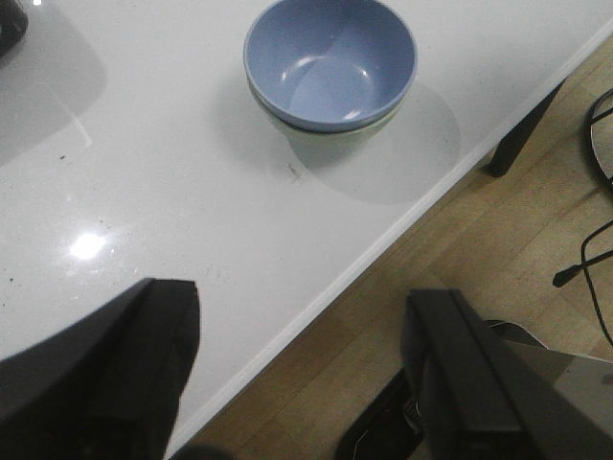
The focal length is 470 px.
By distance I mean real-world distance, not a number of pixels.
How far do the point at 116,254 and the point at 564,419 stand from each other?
1.171ft

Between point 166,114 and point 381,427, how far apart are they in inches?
30.42

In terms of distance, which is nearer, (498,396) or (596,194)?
(498,396)

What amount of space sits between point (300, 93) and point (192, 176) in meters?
0.120

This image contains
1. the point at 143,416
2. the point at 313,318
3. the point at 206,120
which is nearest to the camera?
the point at 143,416

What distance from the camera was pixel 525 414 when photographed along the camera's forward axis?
7.3 centimetres

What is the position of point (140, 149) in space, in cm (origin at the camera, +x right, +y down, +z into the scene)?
(-14.7, -5.1, 41.4)

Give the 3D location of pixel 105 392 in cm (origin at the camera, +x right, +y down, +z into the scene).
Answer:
(-3.3, 3.1, 7.9)

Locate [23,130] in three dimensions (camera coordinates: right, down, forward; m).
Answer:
(-0.255, -0.070, 0.425)

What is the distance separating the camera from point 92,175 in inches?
15.91

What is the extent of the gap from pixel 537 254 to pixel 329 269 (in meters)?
0.990

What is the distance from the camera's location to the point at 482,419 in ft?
0.243

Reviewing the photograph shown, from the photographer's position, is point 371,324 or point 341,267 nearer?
point 341,267

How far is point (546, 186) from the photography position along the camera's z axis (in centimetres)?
125.8

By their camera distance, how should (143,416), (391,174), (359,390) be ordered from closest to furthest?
1. (143,416)
2. (391,174)
3. (359,390)

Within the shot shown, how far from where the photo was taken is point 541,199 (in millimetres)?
1242

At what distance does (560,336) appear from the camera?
109.8cm

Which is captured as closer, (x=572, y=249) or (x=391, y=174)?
(x=391, y=174)

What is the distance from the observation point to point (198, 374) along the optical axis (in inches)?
13.20

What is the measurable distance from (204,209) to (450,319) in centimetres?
31.4

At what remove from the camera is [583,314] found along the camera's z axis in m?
1.118

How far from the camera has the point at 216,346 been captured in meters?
0.343

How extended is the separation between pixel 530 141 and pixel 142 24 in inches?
45.25
